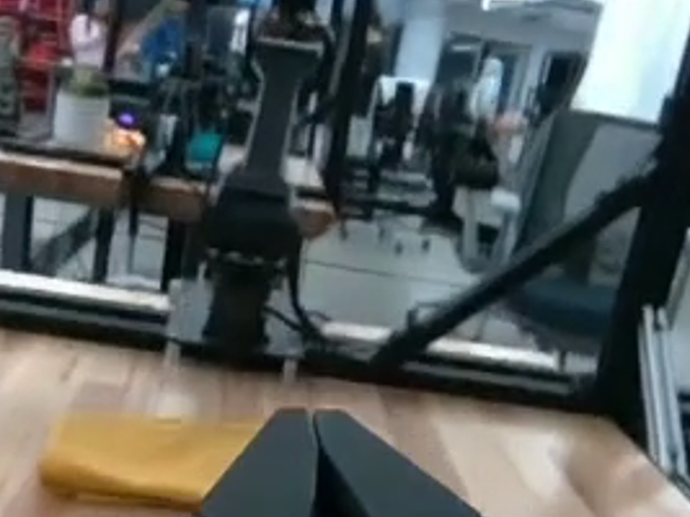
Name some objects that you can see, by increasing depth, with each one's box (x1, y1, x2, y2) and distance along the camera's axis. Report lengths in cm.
yellow cloth: [39, 414, 264, 509], 53.6 cm
potted green plant: [52, 65, 109, 150], 228.4 cm

